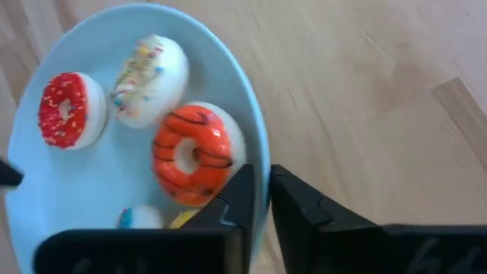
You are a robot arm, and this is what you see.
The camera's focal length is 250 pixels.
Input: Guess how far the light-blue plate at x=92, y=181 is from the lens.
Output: Looks like 161mm.
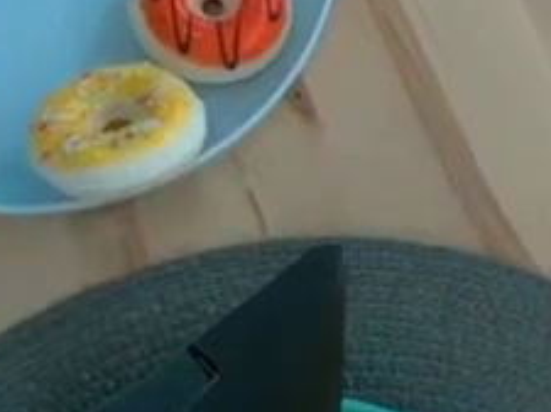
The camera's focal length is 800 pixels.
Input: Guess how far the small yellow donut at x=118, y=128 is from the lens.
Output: Looks like 216mm.
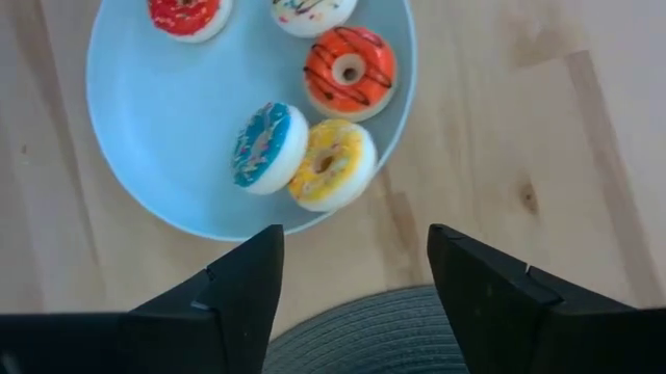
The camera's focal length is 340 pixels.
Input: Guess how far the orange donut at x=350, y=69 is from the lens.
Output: Looks like 170mm.
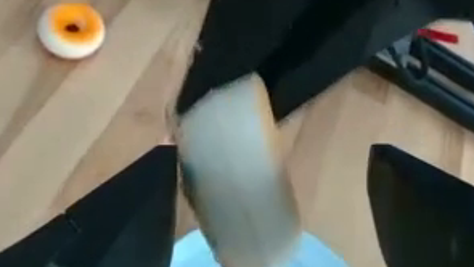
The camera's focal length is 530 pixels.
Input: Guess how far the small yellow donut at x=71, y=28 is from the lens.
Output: Looks like 409mm.
